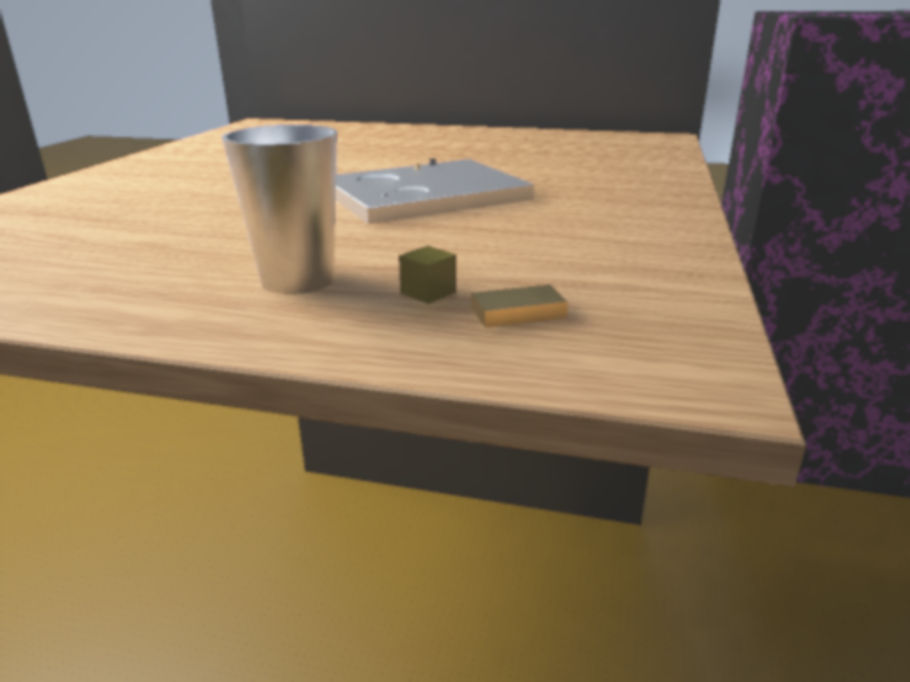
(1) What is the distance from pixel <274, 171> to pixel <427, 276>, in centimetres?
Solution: Roughly 12.7 cm.
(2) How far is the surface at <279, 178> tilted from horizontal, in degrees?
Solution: Roughly 84 deg.
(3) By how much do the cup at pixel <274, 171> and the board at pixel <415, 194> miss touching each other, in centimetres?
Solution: Roughly 12.4 cm.
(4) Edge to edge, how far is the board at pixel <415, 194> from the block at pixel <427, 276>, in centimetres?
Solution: Roughly 16.9 cm.
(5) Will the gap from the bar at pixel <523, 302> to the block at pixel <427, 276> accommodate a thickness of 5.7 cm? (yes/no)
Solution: No.
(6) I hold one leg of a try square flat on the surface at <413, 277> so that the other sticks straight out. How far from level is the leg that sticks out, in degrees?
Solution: Roughly 0 deg.
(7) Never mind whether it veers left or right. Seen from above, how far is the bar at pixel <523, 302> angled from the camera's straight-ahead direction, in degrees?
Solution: Roughly 76 deg.
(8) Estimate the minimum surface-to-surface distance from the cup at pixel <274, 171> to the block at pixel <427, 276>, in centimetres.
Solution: Roughly 5.6 cm.
